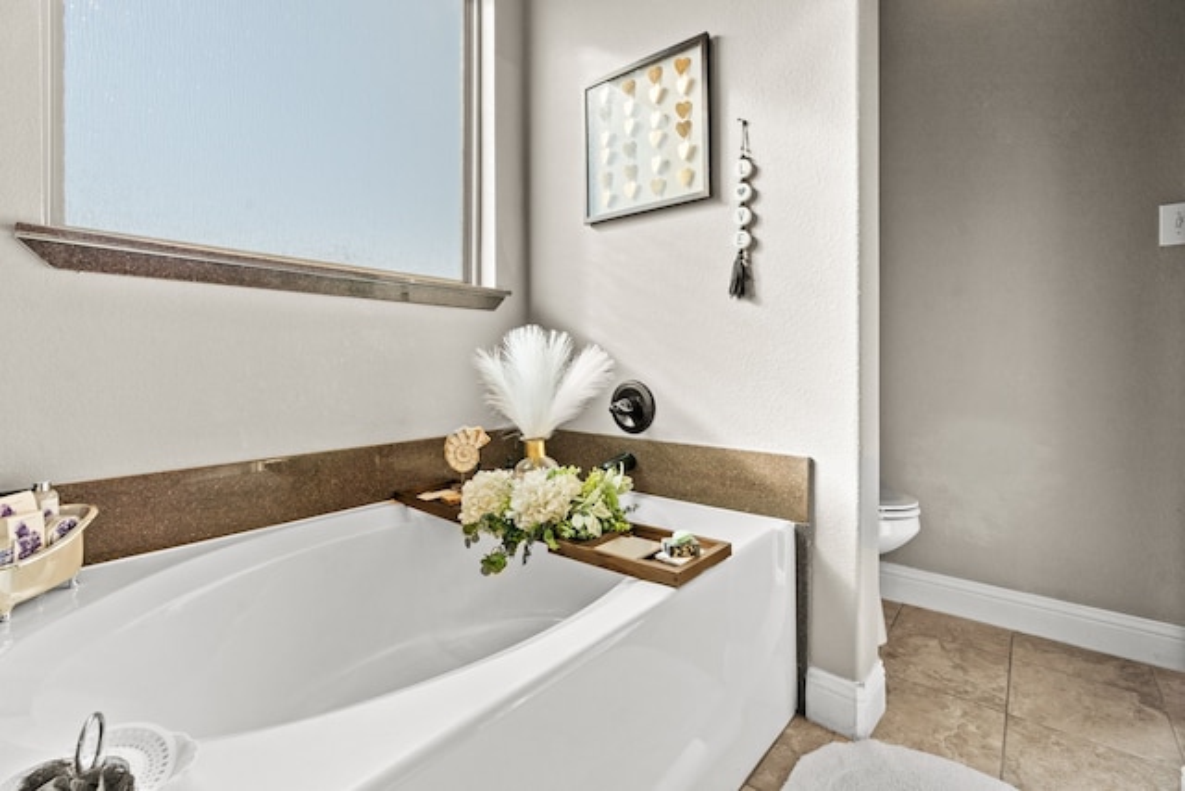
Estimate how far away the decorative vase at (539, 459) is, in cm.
160.2
